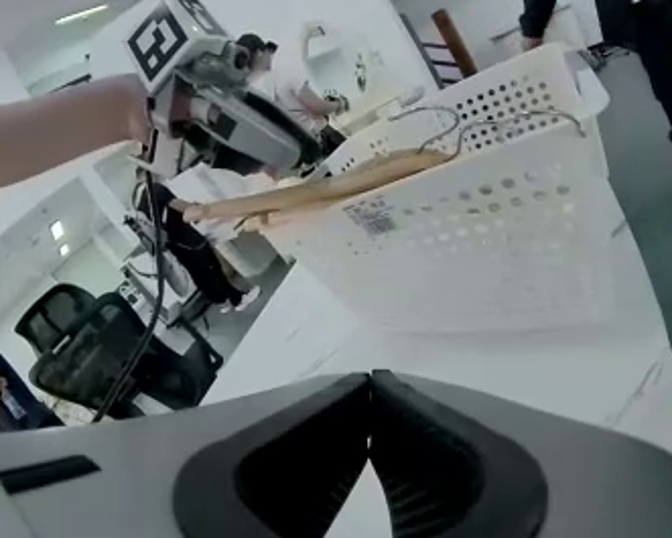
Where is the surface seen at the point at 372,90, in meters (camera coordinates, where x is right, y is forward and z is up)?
(0.228, 1.836, 1.198)

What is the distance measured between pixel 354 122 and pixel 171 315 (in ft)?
5.364

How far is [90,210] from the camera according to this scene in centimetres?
359.7

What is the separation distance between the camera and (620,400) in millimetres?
182

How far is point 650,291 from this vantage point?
0.686 ft

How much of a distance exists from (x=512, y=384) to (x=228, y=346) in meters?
2.612

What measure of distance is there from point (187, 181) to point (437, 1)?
3812 mm

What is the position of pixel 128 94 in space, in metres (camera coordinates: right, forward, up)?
(-0.205, 0.241, 0.159)

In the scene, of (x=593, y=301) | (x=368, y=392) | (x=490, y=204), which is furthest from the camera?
(x=593, y=301)

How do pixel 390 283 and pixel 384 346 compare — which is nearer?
pixel 390 283

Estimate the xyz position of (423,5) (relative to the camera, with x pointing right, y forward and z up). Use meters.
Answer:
(1.049, 2.945, 3.345)

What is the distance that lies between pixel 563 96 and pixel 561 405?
0.335m

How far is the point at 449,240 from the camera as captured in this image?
23.2 centimetres

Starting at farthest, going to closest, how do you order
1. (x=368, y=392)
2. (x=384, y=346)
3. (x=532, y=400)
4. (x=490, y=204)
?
1. (x=384, y=346)
2. (x=532, y=400)
3. (x=490, y=204)
4. (x=368, y=392)

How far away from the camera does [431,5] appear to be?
2.901m

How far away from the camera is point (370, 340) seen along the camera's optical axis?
434 mm

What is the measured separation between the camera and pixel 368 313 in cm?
39.8

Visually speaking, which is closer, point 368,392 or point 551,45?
point 368,392

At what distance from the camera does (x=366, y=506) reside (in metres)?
0.268

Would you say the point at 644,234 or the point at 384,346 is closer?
the point at 384,346

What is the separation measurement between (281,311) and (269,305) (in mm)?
68

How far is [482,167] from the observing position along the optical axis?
6.62 inches

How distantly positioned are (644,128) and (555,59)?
2.070 metres
